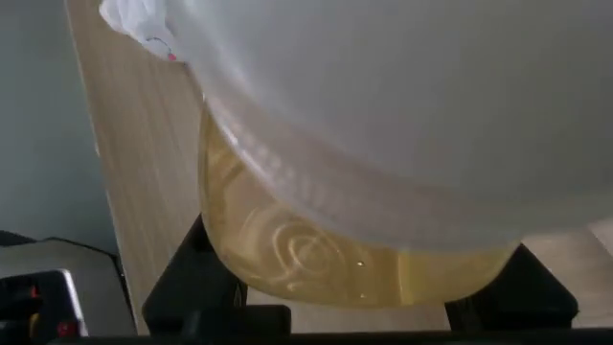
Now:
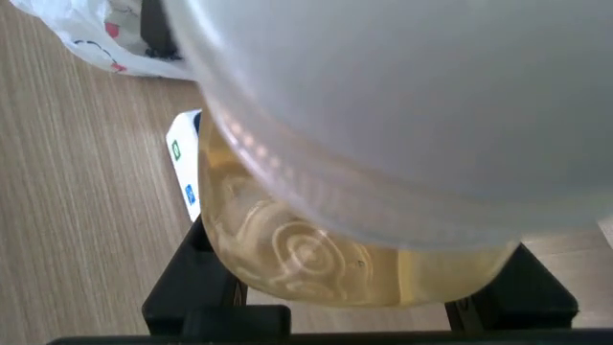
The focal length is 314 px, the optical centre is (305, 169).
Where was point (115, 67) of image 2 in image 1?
[170, 57]
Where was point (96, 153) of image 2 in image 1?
[159, 107]
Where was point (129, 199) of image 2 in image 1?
[180, 133]
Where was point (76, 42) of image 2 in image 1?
[147, 40]
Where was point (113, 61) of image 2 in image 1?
[169, 52]
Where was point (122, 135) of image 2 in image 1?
[174, 98]
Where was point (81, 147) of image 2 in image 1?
[150, 103]
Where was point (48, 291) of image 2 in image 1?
[133, 179]
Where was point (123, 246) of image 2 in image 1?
[176, 159]
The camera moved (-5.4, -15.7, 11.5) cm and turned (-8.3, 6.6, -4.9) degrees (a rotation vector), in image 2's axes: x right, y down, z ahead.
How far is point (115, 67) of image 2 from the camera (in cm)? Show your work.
Same point in image 1: (170, 57)
Lens distortion: small
Corrected for the turn = (170, 57) rotated by (8.3, -6.6, 4.9) degrees = (127, -21)
Disparity in y = -21 - 67 = -88 px
Pixels from centre = -21 - 169 = -190 px
Depth = (focal length * move down - pixels from centre * move ahead) / disparity = (314 * (-15.7) - (-190) * 11.5) / (-88) = (-4929.8 - (-2185)) / (-88) = -2744.8 / (-88) = 31.2 cm
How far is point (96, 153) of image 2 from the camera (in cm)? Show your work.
Same point in image 1: (159, 107)
Lens distortion: small
Corrected for the turn = (159, 107) rotated by (8.3, -6.6, 4.9) degrees = (113, 37)
Disparity in y = 37 - 153 = -116 px
Pixels from centre = 37 - 169 = -132 px
Depth = (focal length * move down - pixels from centre * move ahead) / disparity = (314 * (-15.7) - (-132) * 11.5) / (-116) = (-4929.8 - (-1518)) / (-116) = -3411.8 / (-116) = 29.4 cm
